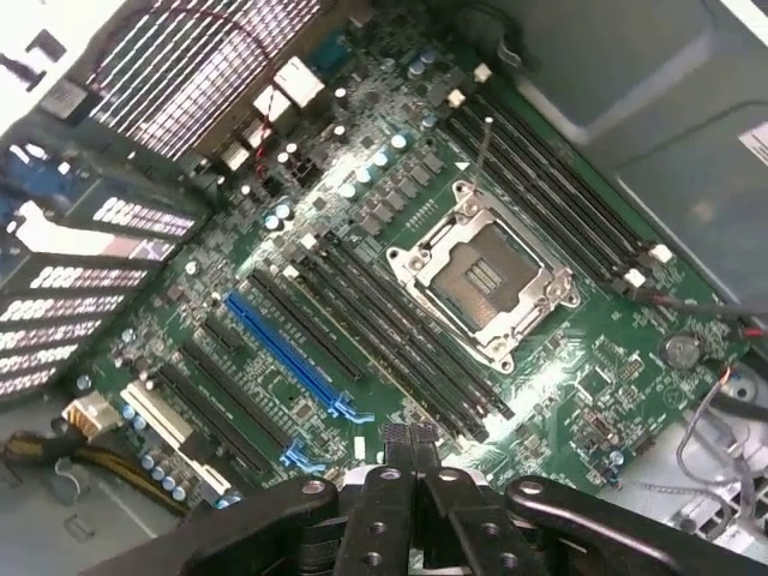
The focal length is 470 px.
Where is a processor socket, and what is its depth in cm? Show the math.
Location: (478, 273)
Endpoints: (435, 227), (534, 326)
Size in the image = sqrt((534 - 435)^2 + (326 - 227)^2) = 140 px
Actual size ≈ 8.2 cm
Distance from the camera = focal length * actual size / size in the image = 470 * 8.2 / 140 = 27.5 cm
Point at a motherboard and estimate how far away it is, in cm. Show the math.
Location: (420, 258)
Endpoints: (255, 487), (574, 150)
Size in the image = sqrt((574 - 255)^2 + (487 - 150)^2) = 464 px
Actual size ≈ 28.2 cm
Distance from the camera = focal length * actual size / size in the image = 470 * 28.2 / 464 = 28.6 cm
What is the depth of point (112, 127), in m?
0.194
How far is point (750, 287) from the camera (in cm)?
25.4
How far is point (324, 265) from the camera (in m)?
0.285
